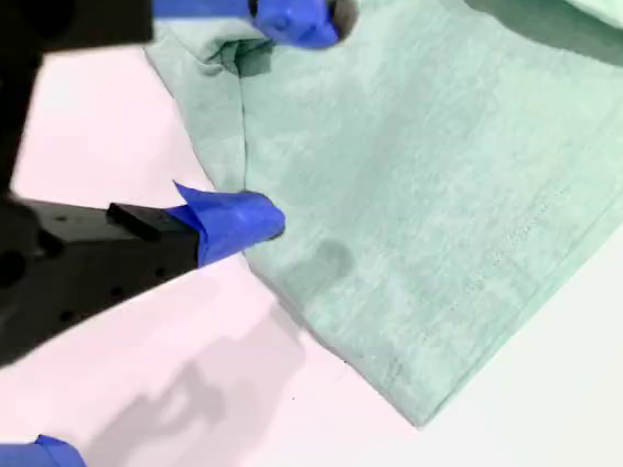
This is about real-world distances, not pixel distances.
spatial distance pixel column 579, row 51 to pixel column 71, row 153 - 22.1 centimeters.
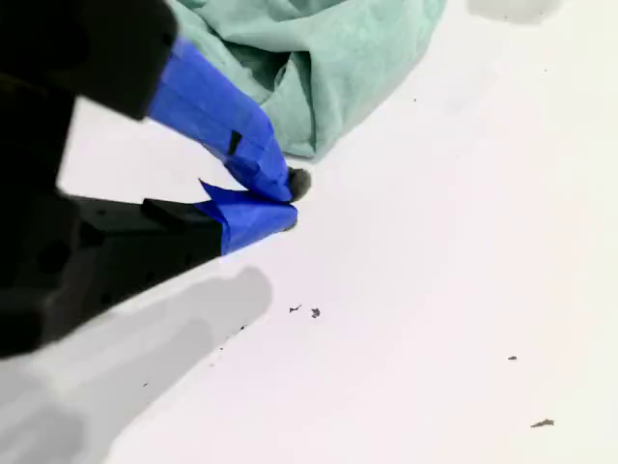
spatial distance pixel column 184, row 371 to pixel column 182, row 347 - 0.8 centimeters.
